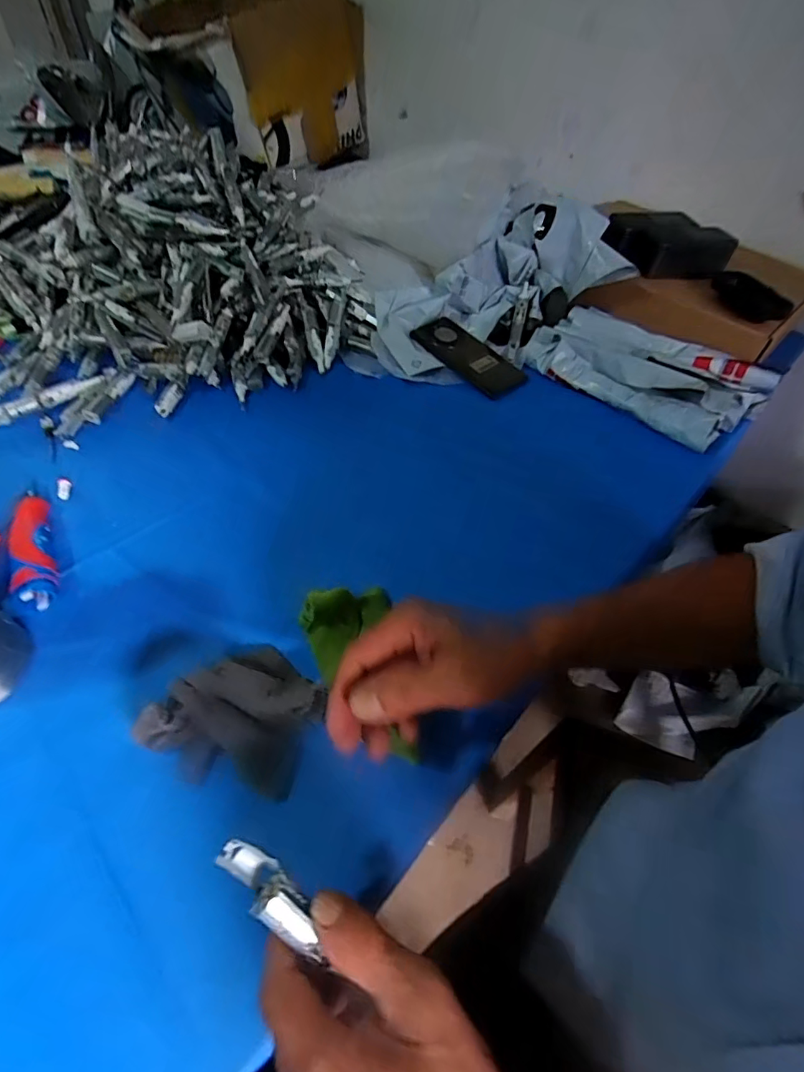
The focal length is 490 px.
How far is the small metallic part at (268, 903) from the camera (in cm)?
24.6
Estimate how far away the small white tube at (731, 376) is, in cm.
62.3
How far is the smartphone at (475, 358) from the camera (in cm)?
68.0
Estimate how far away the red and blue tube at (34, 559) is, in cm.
45.1
